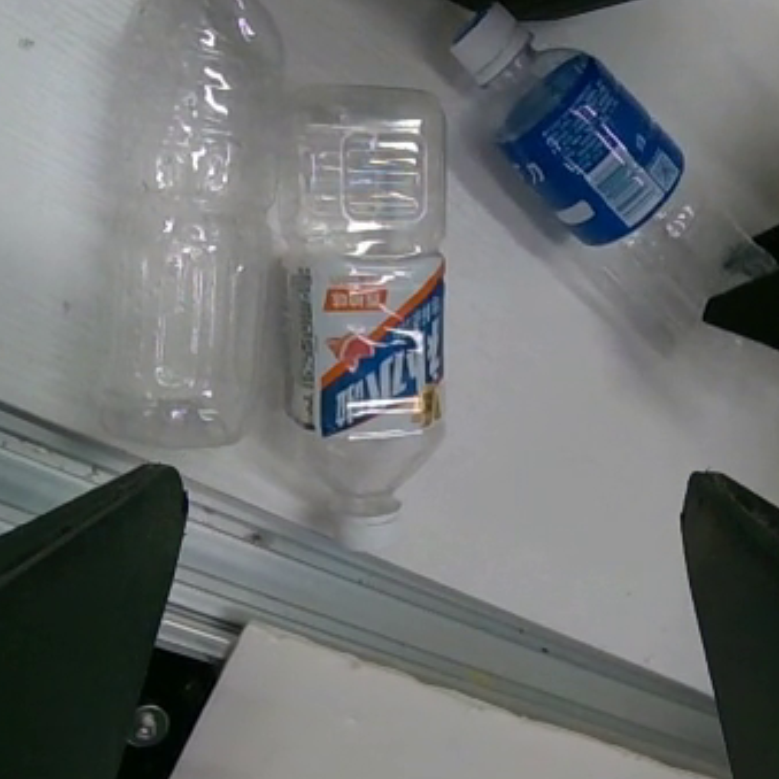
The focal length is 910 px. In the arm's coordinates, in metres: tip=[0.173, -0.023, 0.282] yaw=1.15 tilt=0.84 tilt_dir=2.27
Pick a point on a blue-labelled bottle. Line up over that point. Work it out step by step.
Blue-labelled bottle: pixel (566, 125)
Going straight down, the gripper lands at: (199, 351)
Error right in the image ≈ 0.162 m
Error up in the image ≈ 0.093 m
Image right, in the arm's axes = (cos(yaw), sin(yaw)) = (cos(1.15), sin(1.15)) = (0.408, 0.913)
Image up, in the arm's axes = (-sin(yaw), cos(yaw)) = (-0.913, 0.408)
Move = error right * image right + error up * image up = 0.162 * (0.408, 0.913) + 0.093 * (-0.913, 0.408) = (-0.019, 0.186) m
Goal = tip + move = (0.173, -0.023) + (-0.019, 0.186) = (0.154, 0.163) m
Distance to move = sqrt((-0.019)^2 + 0.186^2) = 0.187 m
Already lined up (within 0.02 m)? 0.187 >= 0.02, so no
